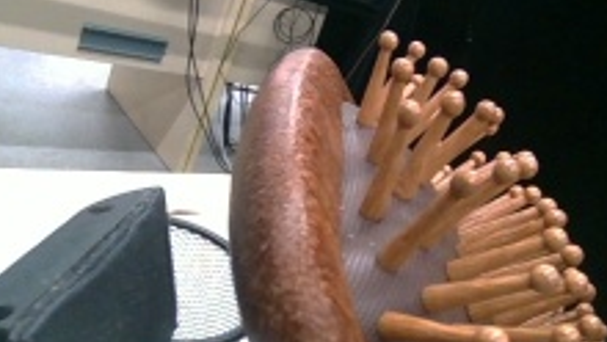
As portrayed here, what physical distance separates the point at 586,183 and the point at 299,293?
1.33m

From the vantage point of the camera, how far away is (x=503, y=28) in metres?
1.44

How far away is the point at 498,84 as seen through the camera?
144.5cm

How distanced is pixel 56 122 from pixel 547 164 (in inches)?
54.67

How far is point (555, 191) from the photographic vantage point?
51.74 inches

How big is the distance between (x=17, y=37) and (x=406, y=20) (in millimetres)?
893

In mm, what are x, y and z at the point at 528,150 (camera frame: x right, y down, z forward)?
(537, -49, 1375)

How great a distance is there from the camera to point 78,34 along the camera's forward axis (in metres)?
1.47

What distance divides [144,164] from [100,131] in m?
0.20

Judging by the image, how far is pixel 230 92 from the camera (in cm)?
177.5

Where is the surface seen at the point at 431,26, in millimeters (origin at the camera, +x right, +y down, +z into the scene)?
(333, -373, 1517)

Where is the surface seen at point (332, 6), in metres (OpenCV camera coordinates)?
(0.072, -0.381, 1.396)

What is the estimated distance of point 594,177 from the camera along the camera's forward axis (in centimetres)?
123.6

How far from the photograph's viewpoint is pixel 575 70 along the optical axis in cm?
127.3

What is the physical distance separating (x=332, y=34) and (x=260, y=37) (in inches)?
11.62

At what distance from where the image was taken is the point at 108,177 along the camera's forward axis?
541mm

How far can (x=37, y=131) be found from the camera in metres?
1.77

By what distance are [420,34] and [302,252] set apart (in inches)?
60.19
